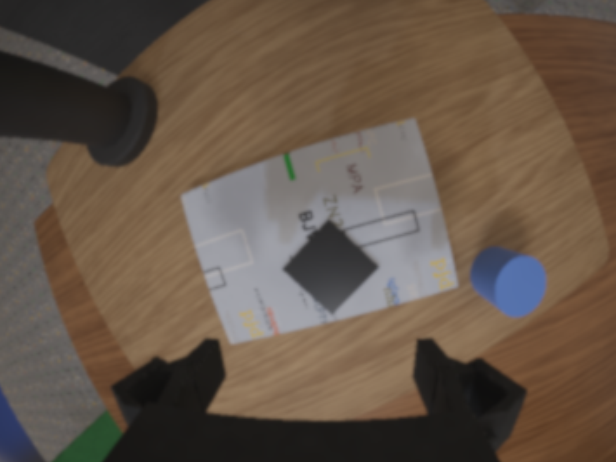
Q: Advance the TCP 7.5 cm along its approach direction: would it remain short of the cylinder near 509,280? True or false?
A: false
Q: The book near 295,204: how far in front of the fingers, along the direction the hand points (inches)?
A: about 4 in
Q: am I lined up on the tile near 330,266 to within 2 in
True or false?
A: true
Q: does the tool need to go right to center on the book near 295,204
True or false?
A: false
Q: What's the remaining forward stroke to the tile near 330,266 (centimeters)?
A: about 8 cm
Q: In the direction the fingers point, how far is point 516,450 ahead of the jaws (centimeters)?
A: about 8 cm
